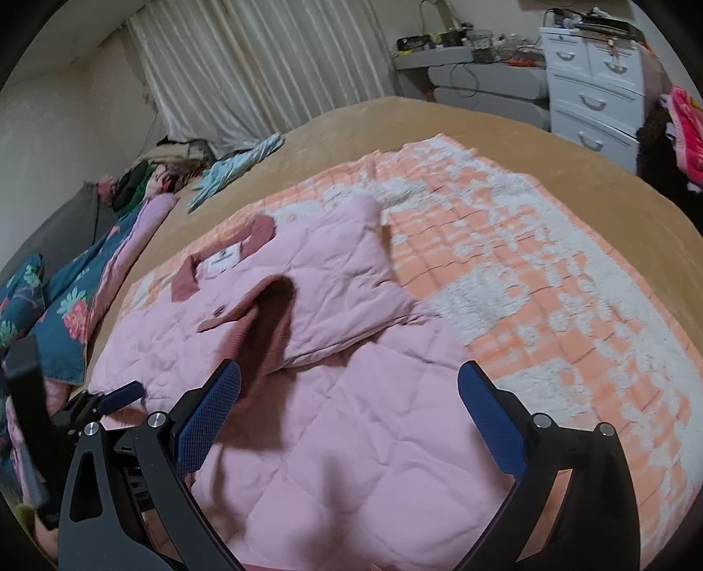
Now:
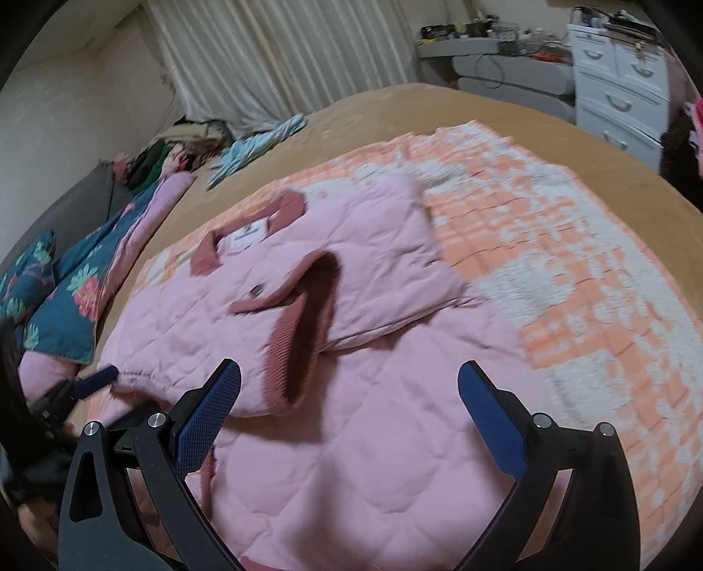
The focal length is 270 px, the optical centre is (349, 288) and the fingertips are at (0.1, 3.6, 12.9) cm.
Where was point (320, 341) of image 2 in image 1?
[275, 358]
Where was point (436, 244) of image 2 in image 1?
[389, 264]
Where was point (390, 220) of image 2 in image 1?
[344, 244]
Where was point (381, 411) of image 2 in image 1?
[332, 422]
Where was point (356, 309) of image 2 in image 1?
[310, 330]
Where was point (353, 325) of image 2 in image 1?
[306, 344]
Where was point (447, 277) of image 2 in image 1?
[395, 296]
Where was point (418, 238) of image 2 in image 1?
[368, 261]
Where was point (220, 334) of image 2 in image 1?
[189, 350]
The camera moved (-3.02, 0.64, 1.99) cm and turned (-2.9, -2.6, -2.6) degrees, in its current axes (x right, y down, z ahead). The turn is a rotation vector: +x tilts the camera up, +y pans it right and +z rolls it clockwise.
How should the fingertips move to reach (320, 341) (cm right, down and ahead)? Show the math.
Match in image 1: (275, 358)
Lens distortion: too large to triangulate
Estimated depth ≈ 20.5 cm
Right of the camera = (x − centre x) × depth / focal length = (320 − 349) × 20.5 / 270 = -2.2 cm
Down from the camera = (y − centre y) × depth / focal length = (341 − 288) × 20.5 / 270 = 4.0 cm
Offset = (right, down, depth) − fingertips = (-2.2, 4.0, 20.5) − (0.1, 3.6, 12.9) = (-2.3, 0.4, 7.6) cm
If I closed now, would that point be between the fingertips? no
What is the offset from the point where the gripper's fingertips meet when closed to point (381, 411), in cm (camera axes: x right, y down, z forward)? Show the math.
Match in image 1: (332, 422)
Lens distortion: too large to triangulate
Estimated depth ≈ 17.1 cm
Right of the camera ≈ 2.2 cm
Down from the camera ≈ 8.5 cm
Offset = (right, down, depth) − fingertips = (2.2, 8.5, 17.1) − (0.1, 3.6, 12.9) = (2.1, 4.9, 4.2) cm
If I closed now, would that point be between the fingertips? no
